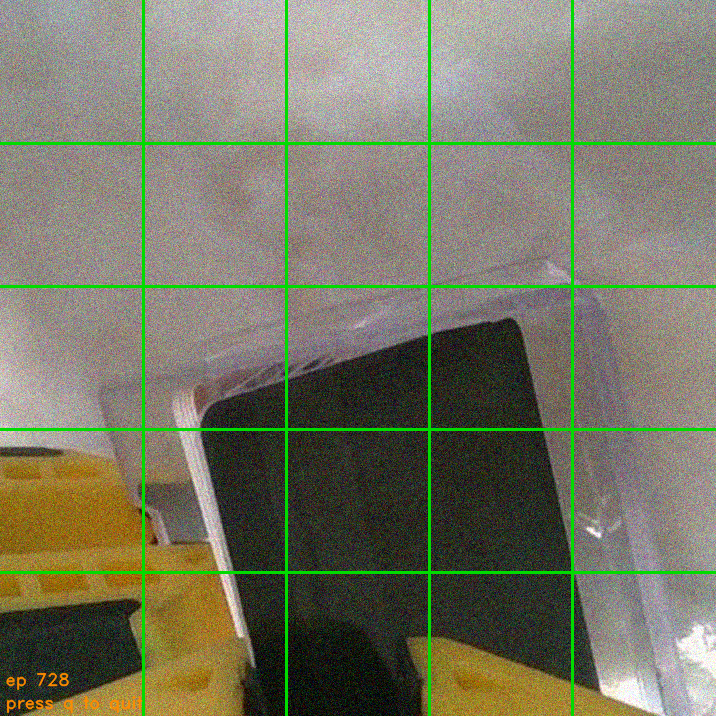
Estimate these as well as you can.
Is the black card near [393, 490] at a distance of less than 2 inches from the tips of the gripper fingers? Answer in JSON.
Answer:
{"value": true}
